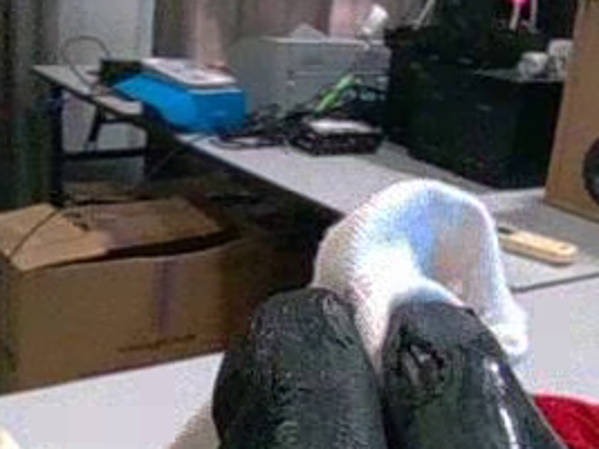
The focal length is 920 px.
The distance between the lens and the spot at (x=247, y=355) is 0.083 meters.
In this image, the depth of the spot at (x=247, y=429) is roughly 0.071 meters.
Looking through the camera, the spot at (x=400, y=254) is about 0.098 meters away.
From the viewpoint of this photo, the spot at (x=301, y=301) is 0.090 meters away.
